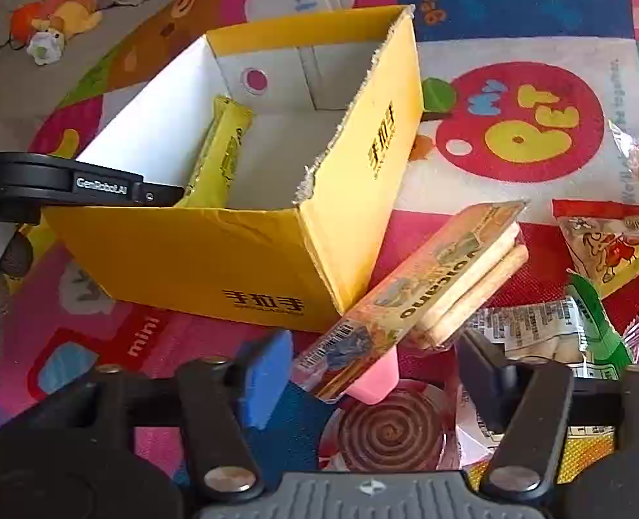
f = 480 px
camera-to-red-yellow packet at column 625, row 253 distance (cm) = 17
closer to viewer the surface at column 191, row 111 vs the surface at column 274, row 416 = surface at column 274, row 416
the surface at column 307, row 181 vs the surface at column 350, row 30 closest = surface at column 307, row 181
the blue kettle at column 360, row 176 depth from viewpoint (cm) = not found
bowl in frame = nope
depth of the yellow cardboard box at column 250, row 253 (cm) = 19
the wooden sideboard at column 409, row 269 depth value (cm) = no wooden sideboard in view
